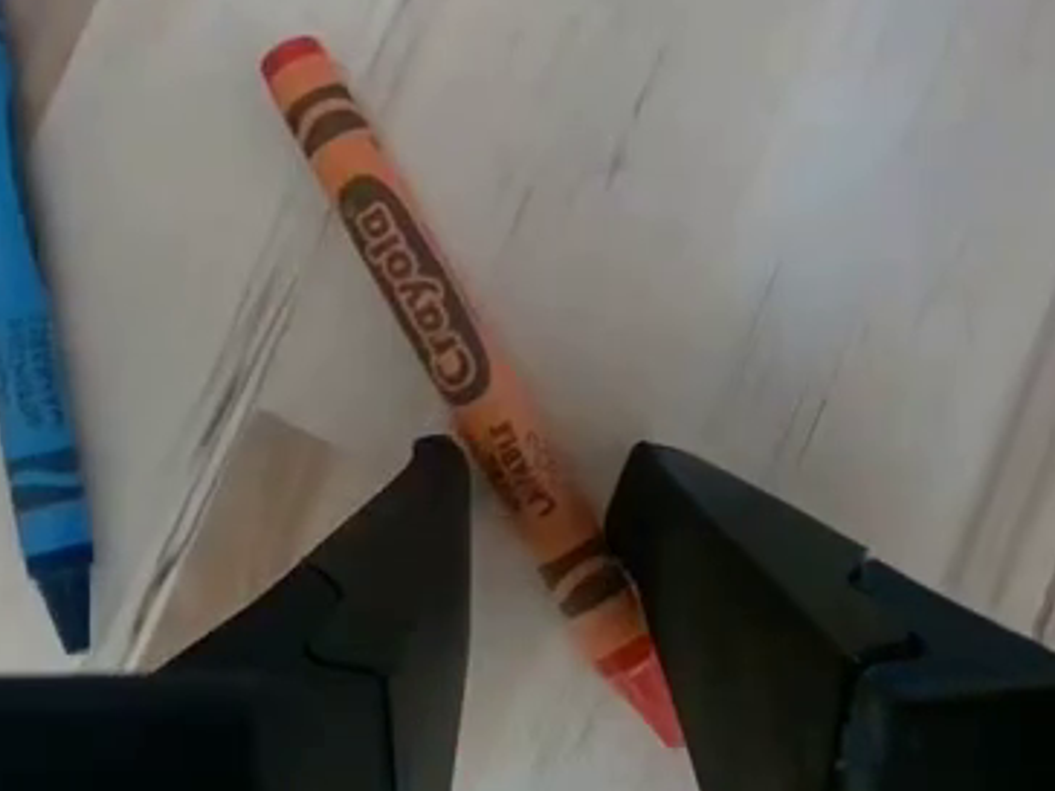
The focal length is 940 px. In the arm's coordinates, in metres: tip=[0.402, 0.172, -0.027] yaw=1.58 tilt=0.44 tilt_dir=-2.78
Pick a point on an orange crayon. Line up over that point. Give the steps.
Orange crayon: pixel (473, 375)
Going straight down, the gripper lands at: (573, 477)
Error right in the picture ≈ -0.008 m
Error up in the picture ≈ 0.012 m
Picture right, in the arm's axes = (cos(yaw), sin(yaw)) = (cos(1.58), sin(1.58)) = (-0.009, 1.000)
Picture up, in the arm's axes = (-sin(yaw), cos(yaw)) = (-1.000, -0.009)
Move = error right × picture right + error up × picture up = -0.008 × (-0.009, 1.000) + 0.012 × (-1.000, -0.009) = (-0.012, -0.008) m
Goal = tip + move = (0.402, 0.172) + (-0.012, -0.008) = (0.390, 0.164) m
Length of the move = √((-0.012)² + (-0.008)²) = 0.014 m
Lined up before the move (within 0.02 m)? 0.014 < 0.02, so yes
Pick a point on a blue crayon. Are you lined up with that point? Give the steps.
Blue crayon: pixel (30, 386)
Going straight down, the gripper lands at: (573, 477)
Error right in the picture ≈ -0.052 m
Error up in the picture ≈ 0.010 m
Picture right, in the arm's axes = (cos(yaw), sin(yaw)) = (cos(1.58), sin(1.58)) = (-0.009, 1.000)
Picture up, in the arm's axes = (-sin(yaw), cos(yaw)) = (-1.000, -0.009)
Move = error right × picture right + error up × picture up = -0.052 × (-0.009, 1.000) + 0.010 × (-1.000, -0.009) = (-0.010, -0.052) m
Goal = tip + move = (0.402, 0.172) + (-0.010, -0.052) = (0.392, 0.120) m
Length of the move = √((-0.010)² + (-0.052)²) = 0.053 m
Lined up (within 0.02 m)? 0.053 ≥ 0.02, so no
